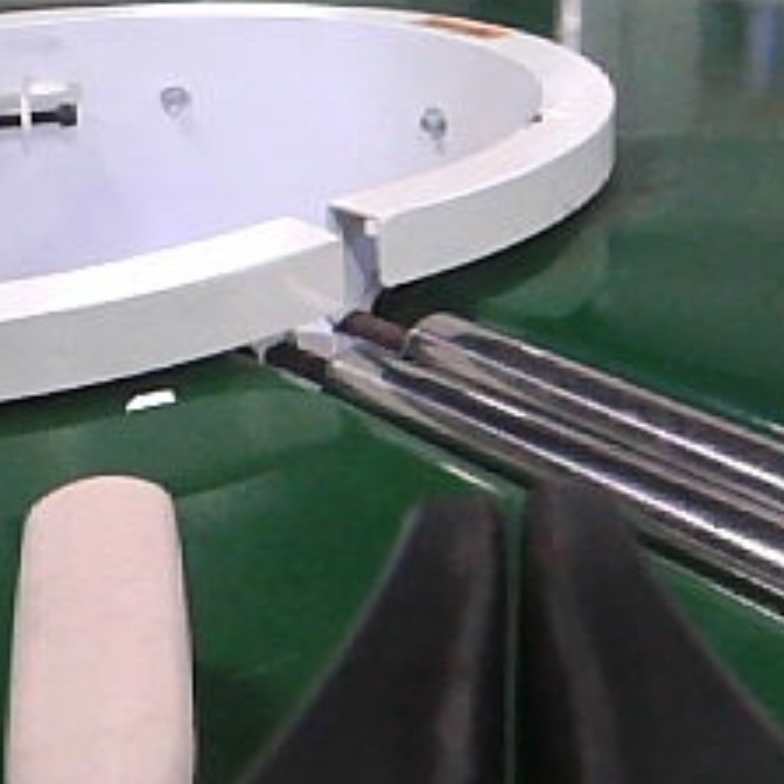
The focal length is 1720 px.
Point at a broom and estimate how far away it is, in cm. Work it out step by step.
Location: (106, 698)
Edges: (5, 733), (197, 733)
Apparent size = 197 - 5 = 192 px
True size ≈ 3.8 cm
Distance from the camera = focal length × true size / apparent size = 1720 × 3.8 / 192 = 34.0 cm
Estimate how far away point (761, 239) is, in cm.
79.6
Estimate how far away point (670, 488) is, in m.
0.560
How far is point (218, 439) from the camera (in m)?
0.600
